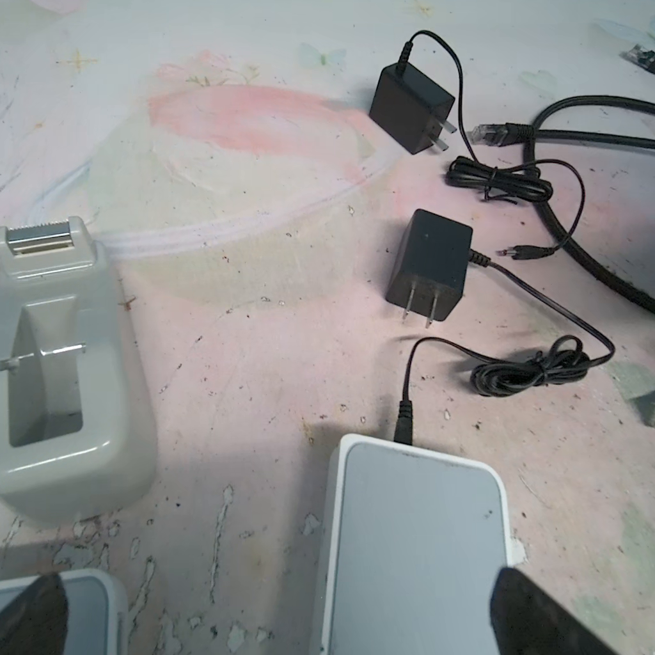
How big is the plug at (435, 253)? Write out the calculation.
Physical size ≈ 5.4 cm
Edges: (417, 313), (447, 218)
Apparent size = √((447 − 417)² + (313 − 218)²) = 100 px
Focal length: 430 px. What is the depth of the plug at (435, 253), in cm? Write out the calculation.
Distance = focal length × physical size ÷ apparent size = 430 × 5.4 ÷ 100 = 23.2 cm
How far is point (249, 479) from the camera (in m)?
0.192
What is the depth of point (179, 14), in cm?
37.8
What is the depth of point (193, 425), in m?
0.200
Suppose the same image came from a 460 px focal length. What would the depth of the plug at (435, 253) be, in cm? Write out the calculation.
Distance = focal length × physical size ÷ apparent size = 460 × 5.4 ÷ 100 = 24.8 cm
